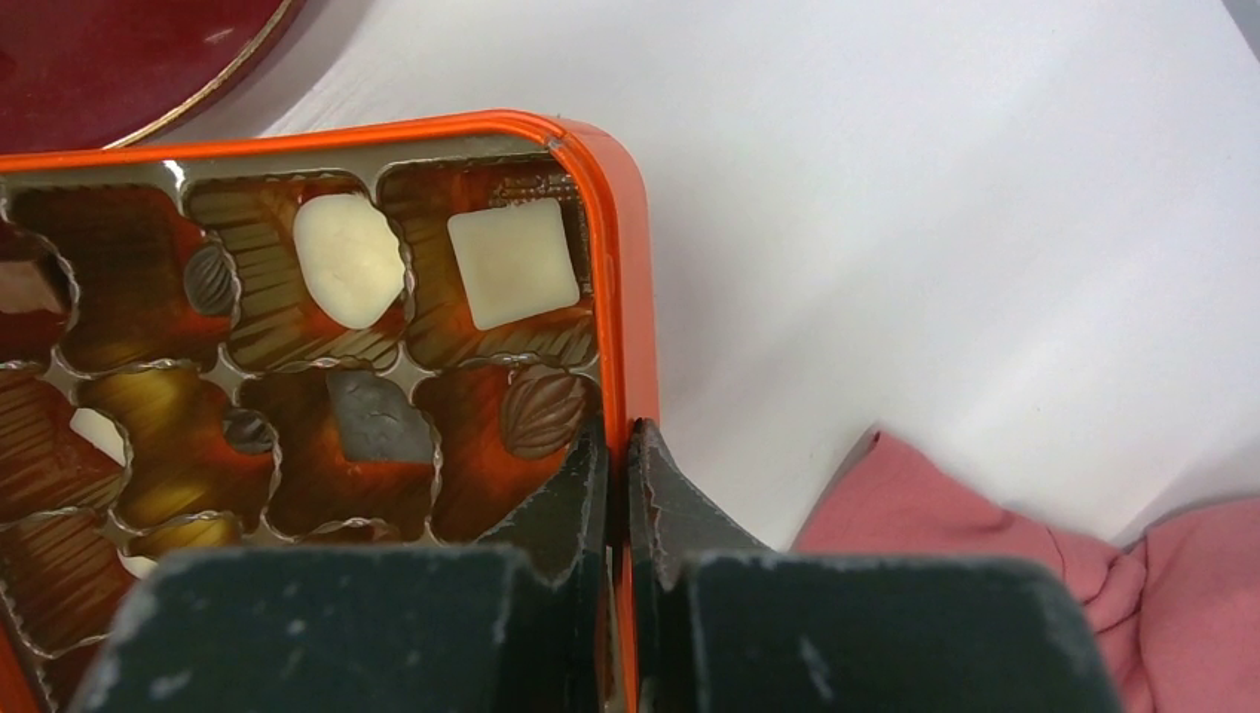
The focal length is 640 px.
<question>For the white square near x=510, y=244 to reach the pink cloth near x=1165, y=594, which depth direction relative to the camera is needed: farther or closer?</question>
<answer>Farther.</answer>
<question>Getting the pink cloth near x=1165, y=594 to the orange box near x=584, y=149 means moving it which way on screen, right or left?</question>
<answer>Left.</answer>
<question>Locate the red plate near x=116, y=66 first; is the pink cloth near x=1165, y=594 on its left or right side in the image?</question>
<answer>Right.</answer>
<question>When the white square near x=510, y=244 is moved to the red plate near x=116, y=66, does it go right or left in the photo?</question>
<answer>Left.</answer>
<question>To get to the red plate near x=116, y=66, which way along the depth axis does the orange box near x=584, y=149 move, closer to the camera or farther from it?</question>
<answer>Farther.</answer>
